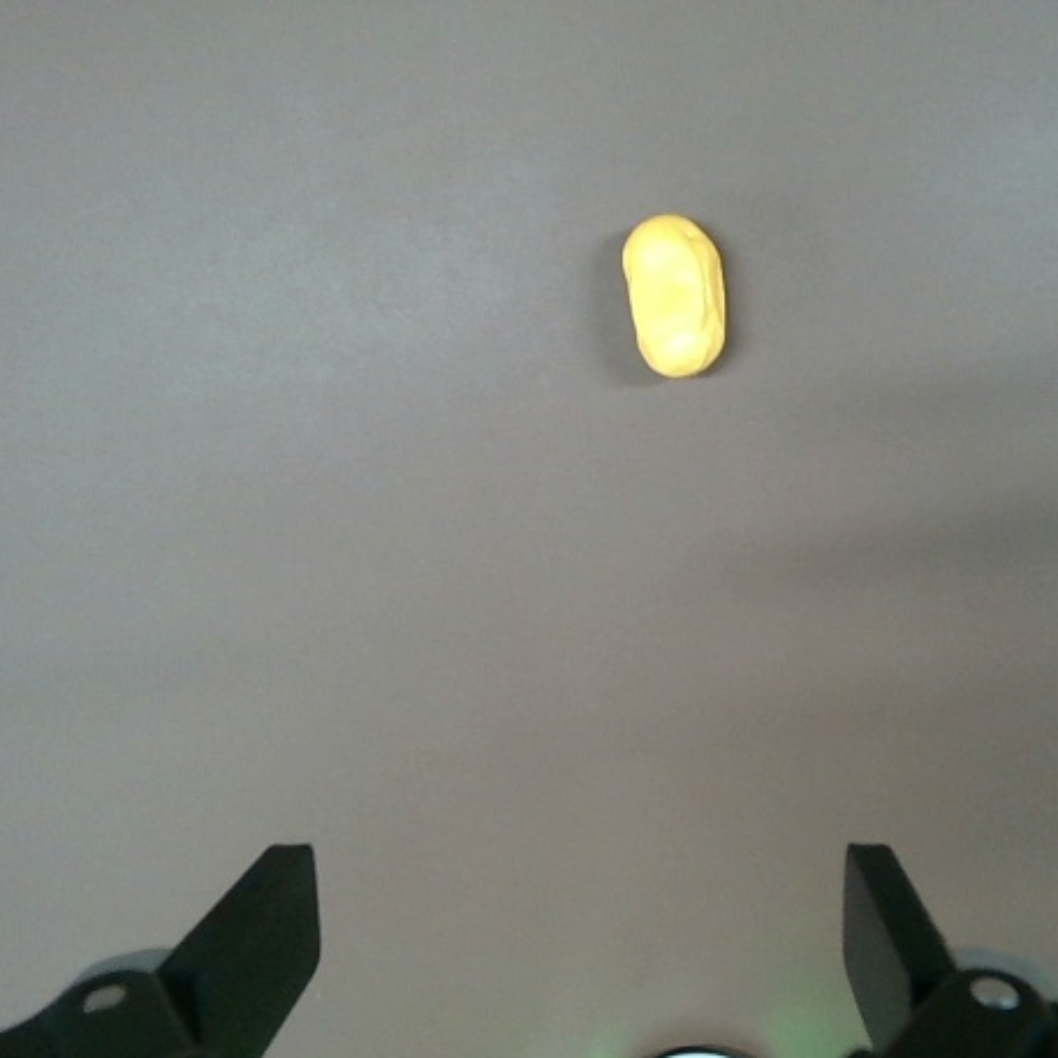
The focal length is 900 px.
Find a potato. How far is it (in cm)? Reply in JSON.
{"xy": [674, 292], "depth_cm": 51.2}
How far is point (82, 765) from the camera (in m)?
0.640
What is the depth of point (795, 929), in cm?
64.5
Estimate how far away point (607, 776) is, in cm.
62.4
